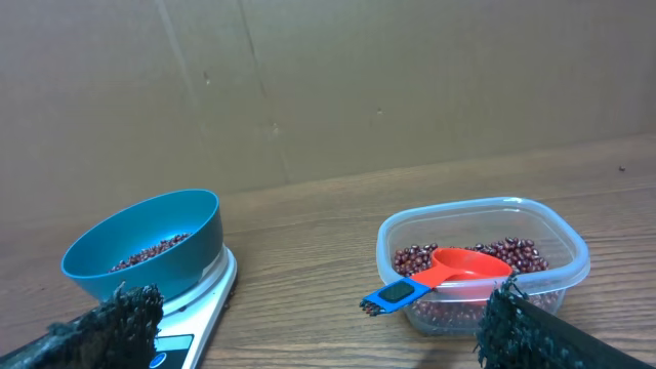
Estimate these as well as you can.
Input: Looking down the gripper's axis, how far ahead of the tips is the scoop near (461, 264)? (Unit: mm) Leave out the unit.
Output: 157
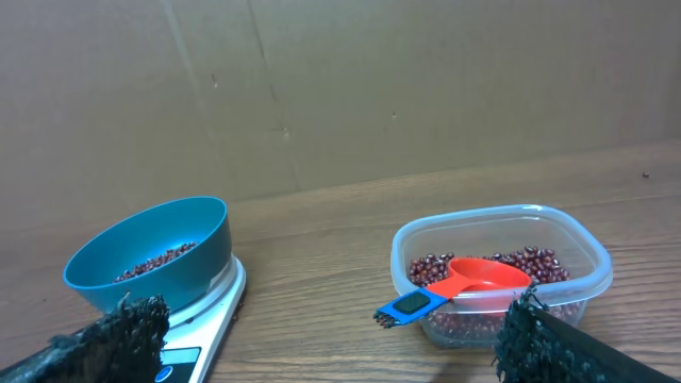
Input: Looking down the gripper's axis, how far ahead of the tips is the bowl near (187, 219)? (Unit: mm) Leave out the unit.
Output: 318
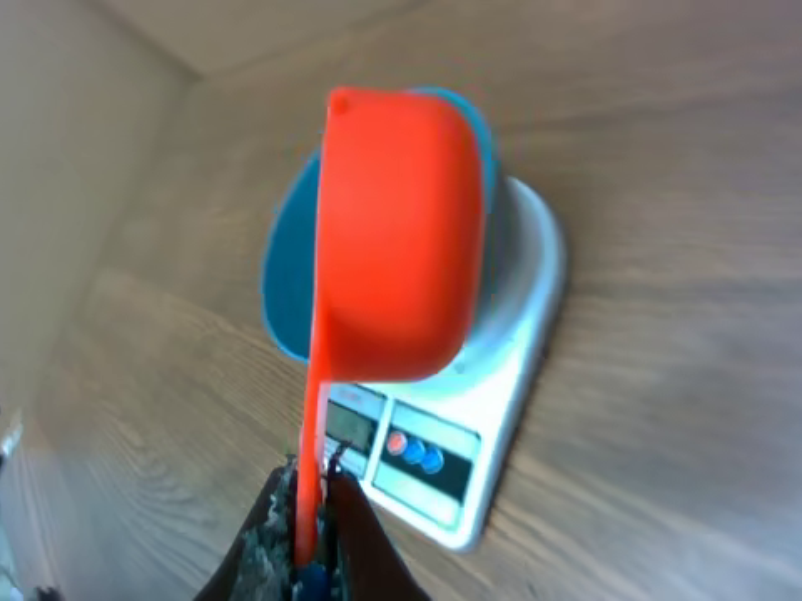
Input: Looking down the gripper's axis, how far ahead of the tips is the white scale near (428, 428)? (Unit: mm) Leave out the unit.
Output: 185
